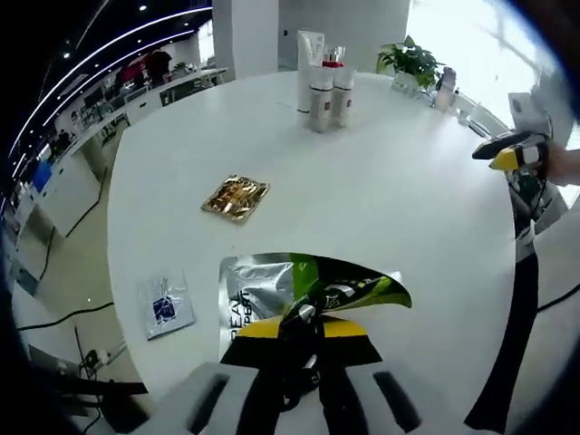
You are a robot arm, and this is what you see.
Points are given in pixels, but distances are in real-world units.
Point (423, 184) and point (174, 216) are 34.3 centimeters apart.
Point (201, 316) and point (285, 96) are 55.8 centimeters apart.
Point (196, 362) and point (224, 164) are 24.6 centimeters apart.
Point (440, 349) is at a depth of 11.2 centimeters.
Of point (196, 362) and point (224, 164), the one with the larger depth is point (224, 164).
